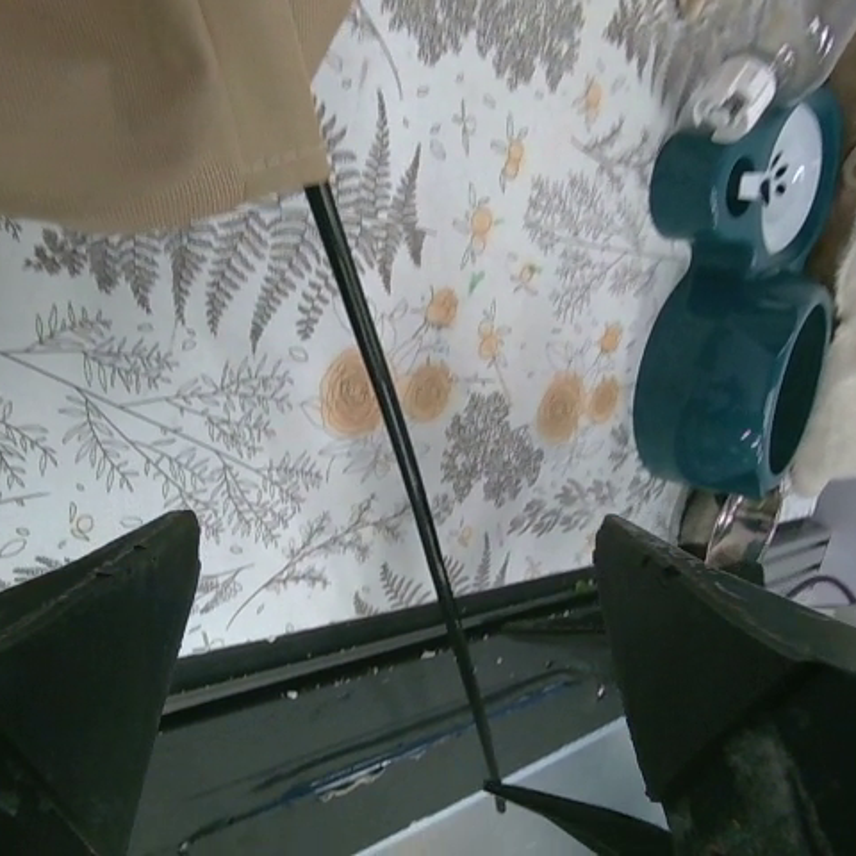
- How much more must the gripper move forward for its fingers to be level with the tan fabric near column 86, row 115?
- Around 5.2 centimeters to go.
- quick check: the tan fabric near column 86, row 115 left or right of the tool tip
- The answer is left.
